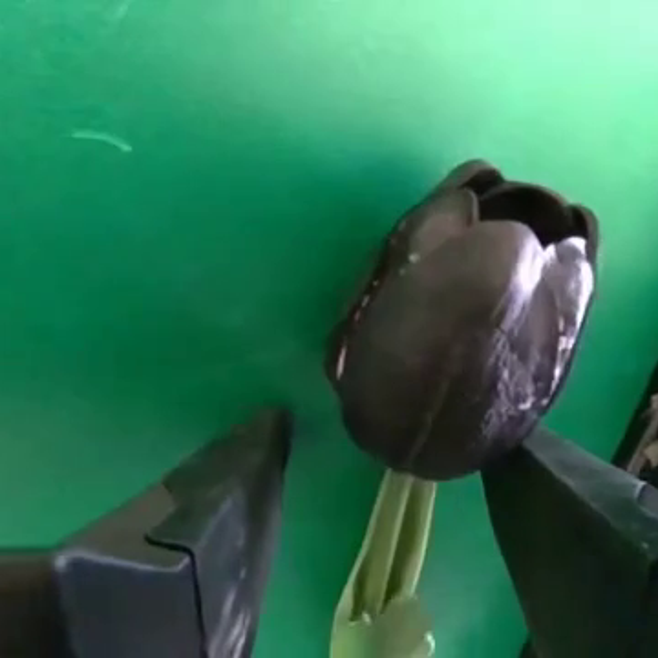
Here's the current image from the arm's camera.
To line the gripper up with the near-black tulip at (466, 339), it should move 6 millimeters to the right and 31 millimeters up.
